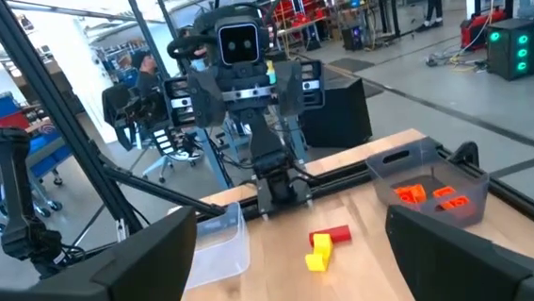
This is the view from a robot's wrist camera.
* **the yellow block near [316, 260] left or right of hand:** right
* **forward gap from the fingertips along the gripper's axis to the yellow block near [316, 260] (cm):** 32
